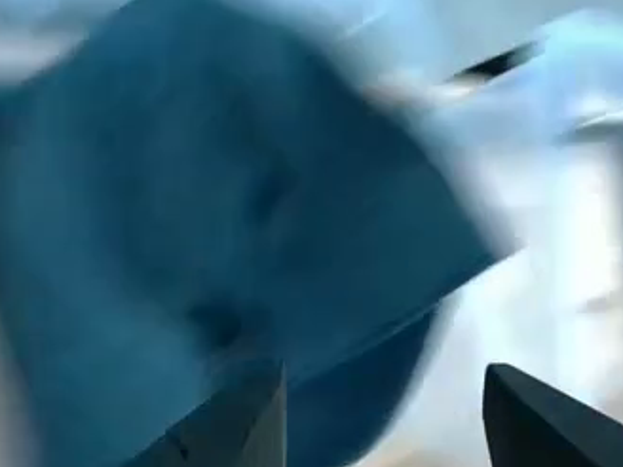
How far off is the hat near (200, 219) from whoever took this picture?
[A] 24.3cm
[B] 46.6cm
[A]
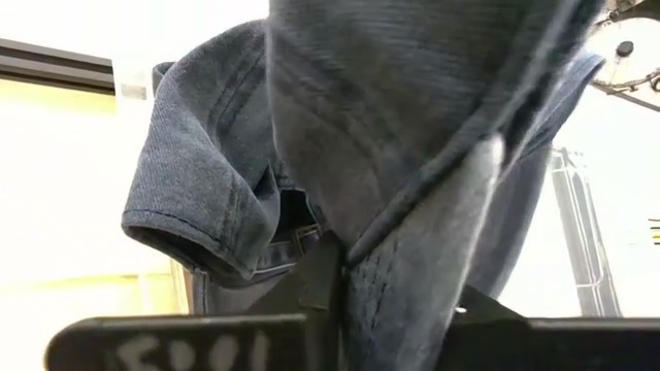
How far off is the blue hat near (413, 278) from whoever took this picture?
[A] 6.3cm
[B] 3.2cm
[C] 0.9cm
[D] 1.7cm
[A]
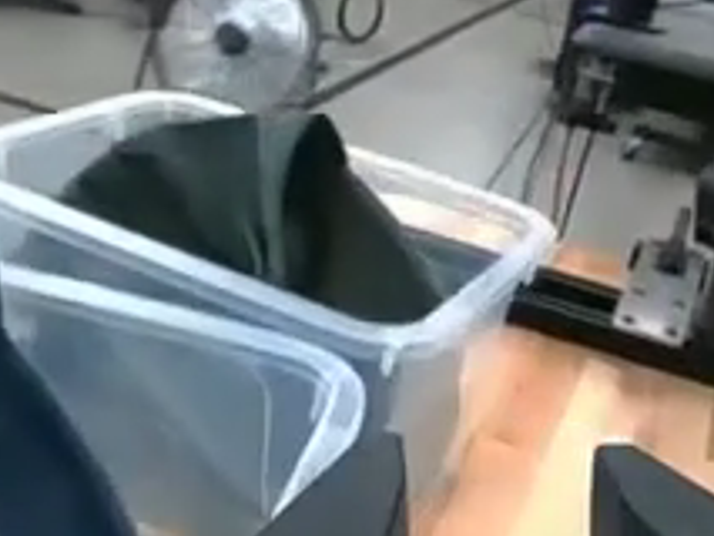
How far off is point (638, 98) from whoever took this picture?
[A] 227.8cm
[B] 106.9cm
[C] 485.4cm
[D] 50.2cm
[B]
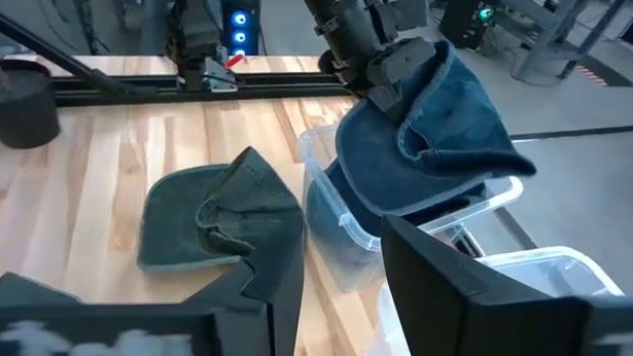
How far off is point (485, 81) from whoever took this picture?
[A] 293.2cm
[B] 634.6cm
[A]
